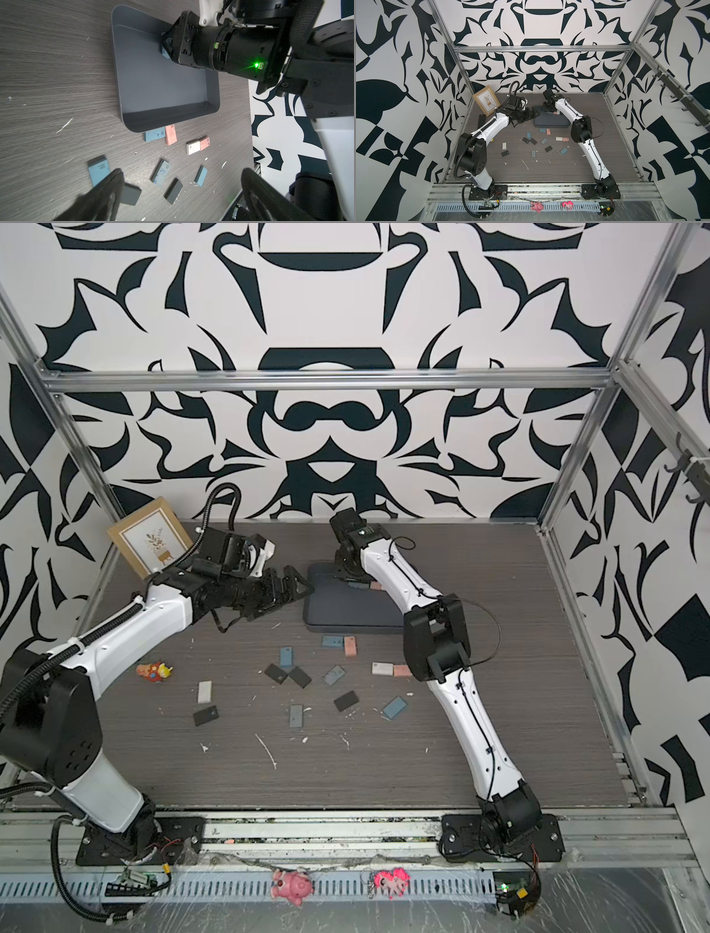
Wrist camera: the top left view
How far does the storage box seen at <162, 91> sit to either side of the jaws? 4 centimeters to the left
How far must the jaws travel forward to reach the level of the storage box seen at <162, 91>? 20 centimeters
